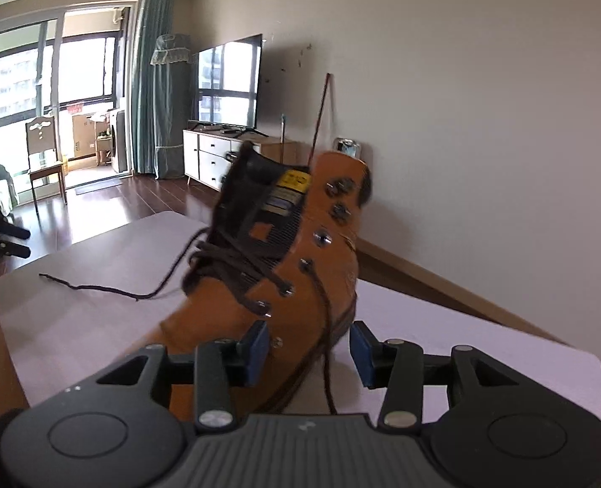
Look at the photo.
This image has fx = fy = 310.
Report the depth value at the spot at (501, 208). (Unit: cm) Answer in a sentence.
Relative to the camera, the spot at (501, 208) sits at a depth of 132.8 centimeters.

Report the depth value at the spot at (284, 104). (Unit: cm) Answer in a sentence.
Relative to the camera, the spot at (284, 104) sits at a depth of 228.2 centimeters.

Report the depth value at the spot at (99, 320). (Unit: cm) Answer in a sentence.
Relative to the camera, the spot at (99, 320) sits at a depth of 27.8 centimeters.

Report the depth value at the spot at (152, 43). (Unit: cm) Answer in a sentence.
Relative to the camera, the spot at (152, 43) sits at a depth of 272.0 centimeters.

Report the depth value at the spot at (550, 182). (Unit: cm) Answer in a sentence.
Relative to the camera, the spot at (550, 182) sits at a depth of 109.1 centimeters.

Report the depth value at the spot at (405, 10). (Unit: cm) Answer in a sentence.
Relative to the camera, the spot at (405, 10) sits at a depth of 135.5 centimeters.

